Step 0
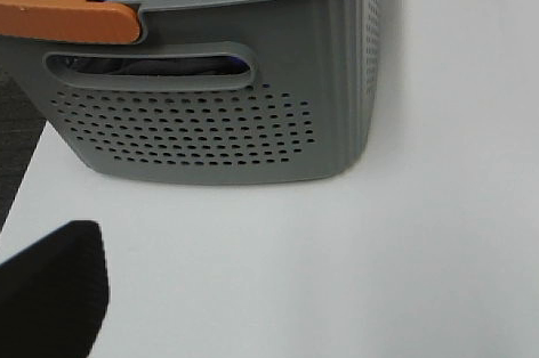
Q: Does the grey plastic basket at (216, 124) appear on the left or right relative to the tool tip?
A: left
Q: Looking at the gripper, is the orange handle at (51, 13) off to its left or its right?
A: left
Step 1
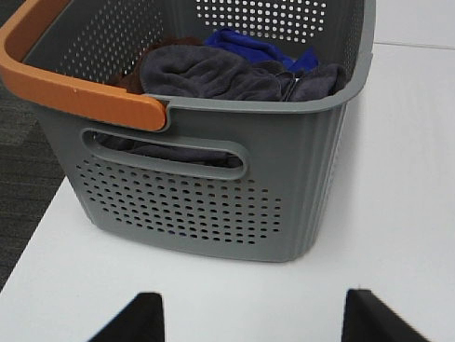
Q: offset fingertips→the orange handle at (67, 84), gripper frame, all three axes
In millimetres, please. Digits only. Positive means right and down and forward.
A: -111, -40, 194
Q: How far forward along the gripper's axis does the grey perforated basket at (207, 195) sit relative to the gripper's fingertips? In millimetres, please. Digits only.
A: 229
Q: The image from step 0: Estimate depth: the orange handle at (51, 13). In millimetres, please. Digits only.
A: 281
